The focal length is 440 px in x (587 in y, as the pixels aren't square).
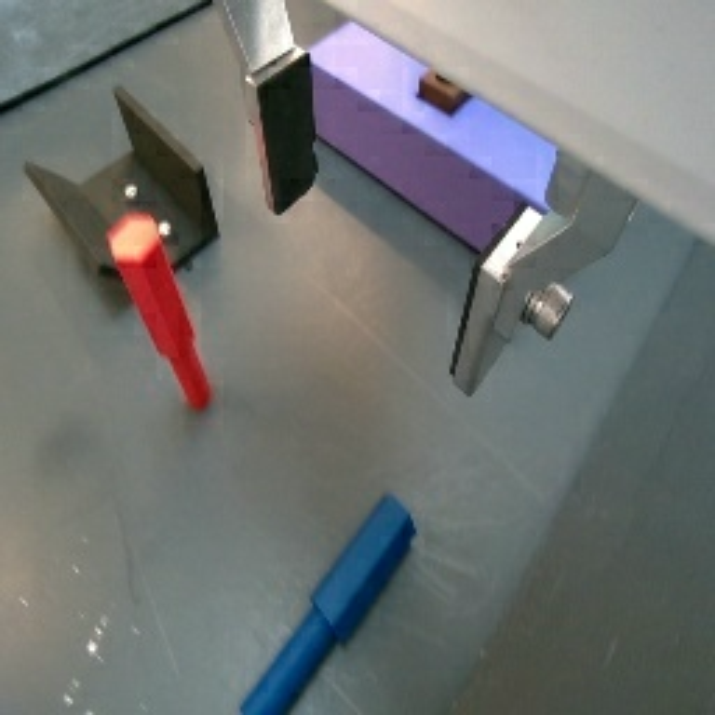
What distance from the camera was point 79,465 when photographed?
25.5 centimetres

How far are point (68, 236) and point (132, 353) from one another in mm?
118

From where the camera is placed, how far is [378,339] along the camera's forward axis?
29.3cm

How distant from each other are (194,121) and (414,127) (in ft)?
0.74

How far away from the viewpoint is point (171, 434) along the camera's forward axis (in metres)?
0.26

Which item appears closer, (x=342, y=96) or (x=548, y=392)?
(x=548, y=392)

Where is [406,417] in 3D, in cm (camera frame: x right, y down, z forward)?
(3.4, 2.8, 26.5)

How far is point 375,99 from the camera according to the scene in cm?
32.6

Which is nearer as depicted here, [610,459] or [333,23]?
[610,459]

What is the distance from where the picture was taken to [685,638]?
152 mm

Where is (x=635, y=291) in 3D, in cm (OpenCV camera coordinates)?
(20.3, -3.5, 30.7)

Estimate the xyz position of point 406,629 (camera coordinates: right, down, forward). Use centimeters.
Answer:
(2.8, 10.0, 21.2)

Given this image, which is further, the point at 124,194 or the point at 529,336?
the point at 124,194

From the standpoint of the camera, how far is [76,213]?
12.22 inches

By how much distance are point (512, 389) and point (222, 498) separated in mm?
182

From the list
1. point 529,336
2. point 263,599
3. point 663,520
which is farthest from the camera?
point 529,336

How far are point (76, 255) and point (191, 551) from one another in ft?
0.70

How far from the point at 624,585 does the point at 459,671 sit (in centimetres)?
7.8

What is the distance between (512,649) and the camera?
19.1cm

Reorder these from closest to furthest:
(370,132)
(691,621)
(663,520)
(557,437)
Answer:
(691,621), (663,520), (557,437), (370,132)

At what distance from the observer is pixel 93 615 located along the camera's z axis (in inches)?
8.55

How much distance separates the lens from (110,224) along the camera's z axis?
0.34 m

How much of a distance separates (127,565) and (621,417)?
27.9cm
